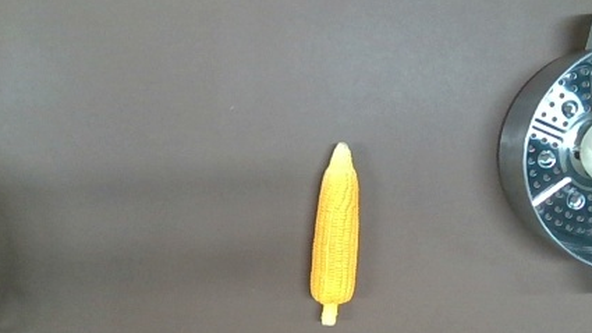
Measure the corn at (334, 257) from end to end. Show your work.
True size ≈ 21.2 cm
Opposite edges: (330, 325), (342, 142)
Size in the image = √((342 − 330)² + (325 − 142)²) = 183 px
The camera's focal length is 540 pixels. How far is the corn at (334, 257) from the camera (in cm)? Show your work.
Distance from the camera = focal length × true size ÷ size in the image = 540 × 21.2 ÷ 183 = 62.6 cm
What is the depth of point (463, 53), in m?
0.60
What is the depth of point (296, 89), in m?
0.61
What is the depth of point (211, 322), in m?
0.65
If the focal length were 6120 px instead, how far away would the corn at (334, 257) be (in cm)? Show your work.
Distance from the camera = focal length × true size ÷ size in the image = 6120 × 21.2 ÷ 183 = 709.0 cm
